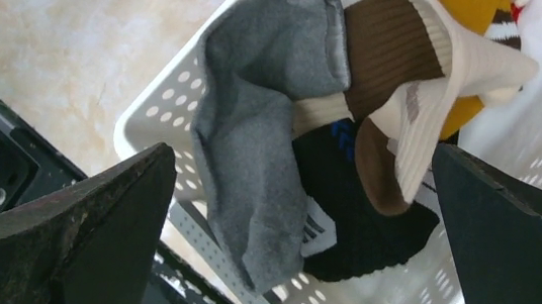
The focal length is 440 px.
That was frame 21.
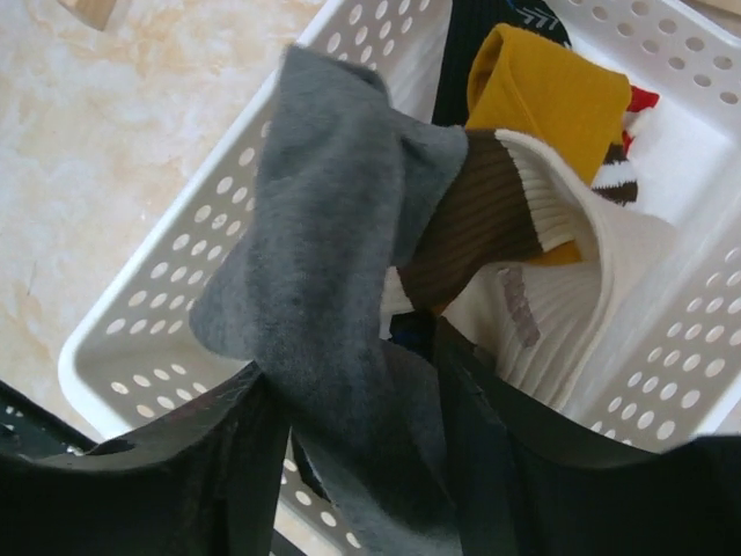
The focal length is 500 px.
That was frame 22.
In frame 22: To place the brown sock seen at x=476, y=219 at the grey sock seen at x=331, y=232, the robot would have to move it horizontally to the left in the image.
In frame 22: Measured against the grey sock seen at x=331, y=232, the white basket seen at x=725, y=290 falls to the right in the image.
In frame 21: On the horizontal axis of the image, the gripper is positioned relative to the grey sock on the right.
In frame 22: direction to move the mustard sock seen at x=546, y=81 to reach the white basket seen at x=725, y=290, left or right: right
